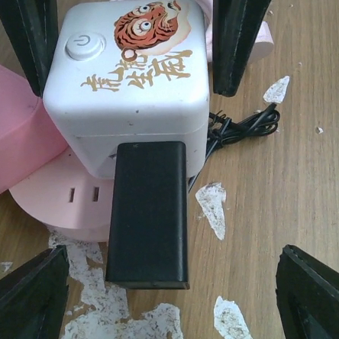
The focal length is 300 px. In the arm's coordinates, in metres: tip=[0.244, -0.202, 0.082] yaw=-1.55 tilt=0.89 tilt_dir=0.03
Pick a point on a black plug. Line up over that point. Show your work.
Black plug: at (150, 216)
Going straight down, the gripper lands at: (171, 266)
Error right in the picture ≈ -0.007 m
Error up in the picture ≈ 0.014 m
Picture right, in the arm's axes = (cos(yaw), sin(yaw)) = (cos(-1.55), sin(-1.55)) = (0.021, -1.000)
Picture up, in the arm's axes = (-sin(yaw), cos(yaw)) = (1.000, 0.021)
Move = error right × picture right + error up × picture up = -0.007 × (0.021, -1.000) + 0.014 × (1.000, 0.021) = (0.014, 0.007) m
Goal = tip + move = (0.244, -0.202) + (0.014, 0.007) = (0.258, -0.195) m
Distance to move = √(0.014² + 0.007²) = 0.016 m
Lined up to begin with (within 0.02 m)? 0.016 < 0.02, so yes
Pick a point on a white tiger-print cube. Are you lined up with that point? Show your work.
White tiger-print cube: at (129, 57)
Going straight down, the gripper lands at: (171, 266)
Error right in the picture ≈ -0.013 m
Error up in the picture ≈ 0.065 m
Picture right, in the arm's axes = (cos(yaw), sin(yaw)) = (cos(-1.55), sin(-1.55)) = (0.021, -1.000)
Picture up, in the arm's axes = (-sin(yaw), cos(yaw)) = (1.000, 0.021)
Move = error right × picture right + error up × picture up = -0.013 × (0.021, -1.000) + 0.065 × (1.000, 0.021) = (0.065, 0.014) m
Goal = tip + move = (0.244, -0.202) + (0.065, 0.014) = (0.309, -0.188) m
Distance to move = √(0.065² + 0.014²) = 0.066 m
Lined up (within 0.02 m)? 0.066 ≥ 0.02, so no
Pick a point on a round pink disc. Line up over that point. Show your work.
Round pink disc: at (48, 201)
Going straight down, the gripper lands at: (171, 266)
Error right in the picture ≈ -0.062 m
Error up in the picture ≈ 0.036 m
Picture right, in the arm's axes = (cos(yaw), sin(yaw)) = (cos(-1.55), sin(-1.55)) = (0.021, -1.000)
Picture up, in the arm's axes = (-sin(yaw), cos(yaw)) = (1.000, 0.021)
Move = error right × picture right + error up × picture up = -0.062 × (0.021, -1.000) + 0.036 × (1.000, 0.021) = (0.035, 0.063) m
Goal = tip + move = (0.244, -0.202) + (0.035, 0.063) = (0.279, -0.139) m
Distance to move = √(0.035² + 0.063²) = 0.072 m
Lined up to begin with (within 0.02 m)? 0.072 ≥ 0.02, so no
